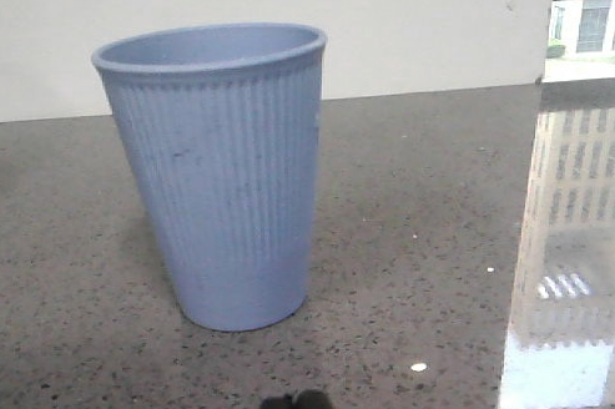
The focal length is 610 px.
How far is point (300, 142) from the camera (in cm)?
21.0
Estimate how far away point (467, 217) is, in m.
0.327
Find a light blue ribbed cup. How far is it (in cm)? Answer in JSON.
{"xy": [218, 175], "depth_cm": 20.2}
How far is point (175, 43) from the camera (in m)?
0.240
